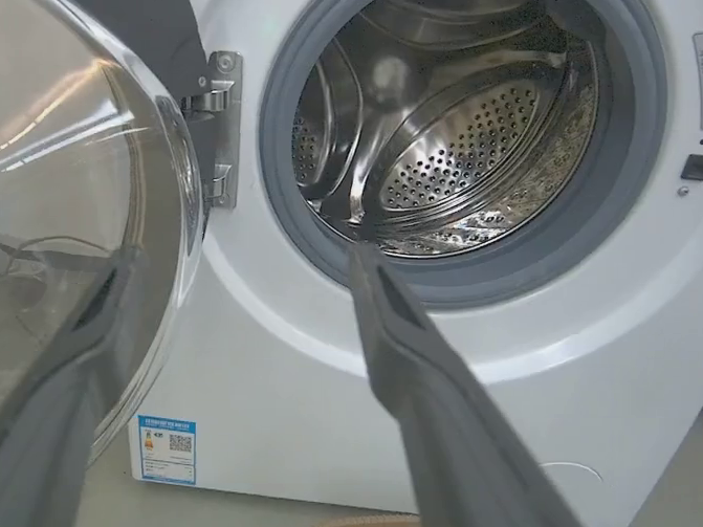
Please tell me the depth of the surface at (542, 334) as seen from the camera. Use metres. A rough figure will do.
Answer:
0.55 m
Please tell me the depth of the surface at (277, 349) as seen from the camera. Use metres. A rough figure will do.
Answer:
0.52 m
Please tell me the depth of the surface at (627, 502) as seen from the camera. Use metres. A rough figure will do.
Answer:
0.66 m
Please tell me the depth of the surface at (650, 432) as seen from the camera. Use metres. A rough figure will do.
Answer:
0.60 m
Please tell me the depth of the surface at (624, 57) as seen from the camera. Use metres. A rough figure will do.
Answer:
0.43 m
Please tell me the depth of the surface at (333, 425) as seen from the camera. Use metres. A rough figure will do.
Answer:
0.58 m
